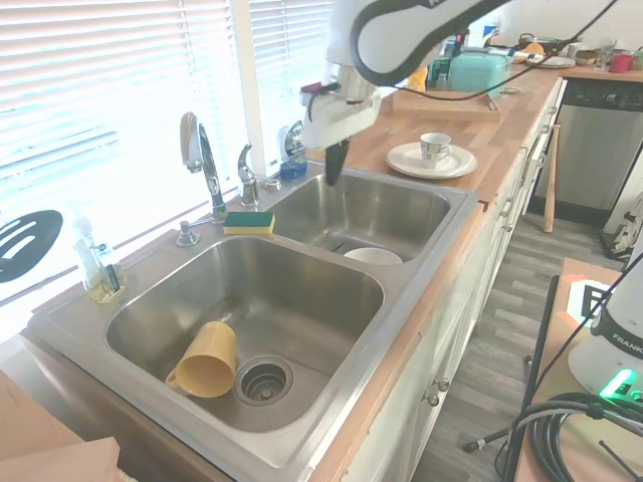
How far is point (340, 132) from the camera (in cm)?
66.4
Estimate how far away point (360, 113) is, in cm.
69.7
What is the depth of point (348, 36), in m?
0.58
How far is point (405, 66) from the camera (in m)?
0.49
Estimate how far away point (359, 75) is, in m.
0.61
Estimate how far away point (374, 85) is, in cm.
63.9
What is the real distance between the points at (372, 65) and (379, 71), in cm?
1.2
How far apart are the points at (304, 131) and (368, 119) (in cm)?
16.2
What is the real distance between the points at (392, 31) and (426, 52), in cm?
4.8
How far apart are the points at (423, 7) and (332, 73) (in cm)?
19.2
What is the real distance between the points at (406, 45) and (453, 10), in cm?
6.1
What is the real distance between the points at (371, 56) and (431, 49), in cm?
7.3
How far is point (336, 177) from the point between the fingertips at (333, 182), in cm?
2.4
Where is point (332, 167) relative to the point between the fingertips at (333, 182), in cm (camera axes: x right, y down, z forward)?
-0.3, -2.3, -3.2
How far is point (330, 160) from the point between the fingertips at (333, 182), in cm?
5.2
